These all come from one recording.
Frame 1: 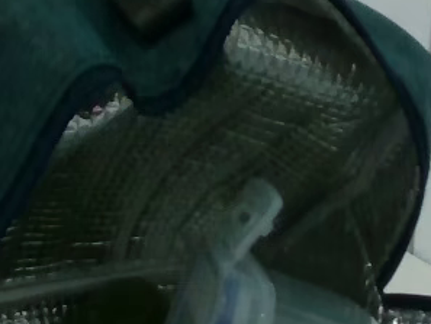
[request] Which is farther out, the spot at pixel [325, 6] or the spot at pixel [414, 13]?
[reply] spot at pixel [414, 13]
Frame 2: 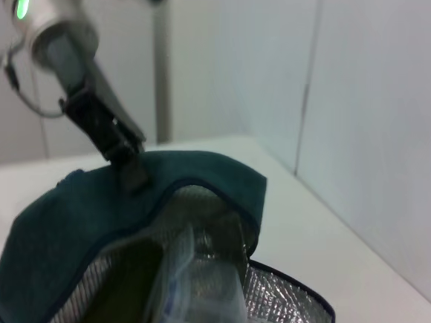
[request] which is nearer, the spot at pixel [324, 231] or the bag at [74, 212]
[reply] bag at [74, 212]
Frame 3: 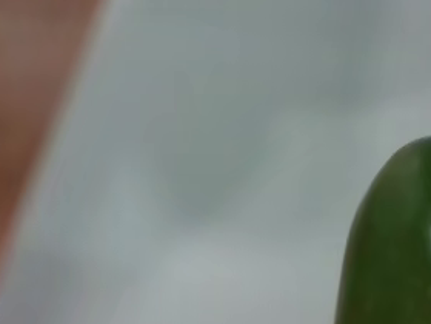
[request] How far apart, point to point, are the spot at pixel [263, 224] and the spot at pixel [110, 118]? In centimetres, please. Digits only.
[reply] 7.1
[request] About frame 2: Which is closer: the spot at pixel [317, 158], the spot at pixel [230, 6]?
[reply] spot at pixel [317, 158]
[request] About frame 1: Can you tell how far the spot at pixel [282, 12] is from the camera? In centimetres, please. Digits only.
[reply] 26.4
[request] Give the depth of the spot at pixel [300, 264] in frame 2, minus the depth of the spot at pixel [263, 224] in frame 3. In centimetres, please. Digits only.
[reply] 27.3
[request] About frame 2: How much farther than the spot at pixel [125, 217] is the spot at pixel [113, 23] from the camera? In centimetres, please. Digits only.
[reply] 85.0
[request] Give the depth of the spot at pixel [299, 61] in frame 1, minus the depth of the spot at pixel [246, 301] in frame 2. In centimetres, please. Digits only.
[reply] -11.9
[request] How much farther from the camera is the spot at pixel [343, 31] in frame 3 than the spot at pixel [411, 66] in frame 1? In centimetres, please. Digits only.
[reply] 6.6
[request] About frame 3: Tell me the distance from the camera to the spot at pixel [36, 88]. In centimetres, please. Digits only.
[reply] 142.4
